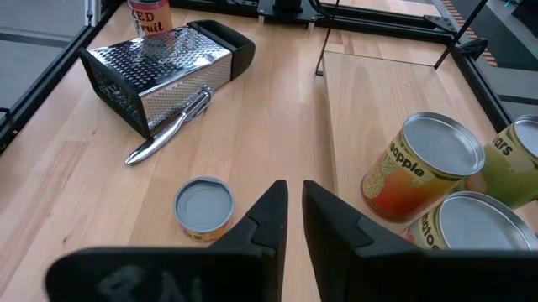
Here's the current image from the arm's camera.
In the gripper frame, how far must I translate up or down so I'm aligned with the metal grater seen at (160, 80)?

Up: 19 mm

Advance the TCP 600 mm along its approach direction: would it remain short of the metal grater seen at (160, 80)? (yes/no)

No

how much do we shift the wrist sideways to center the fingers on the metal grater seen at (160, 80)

Left: 147 mm

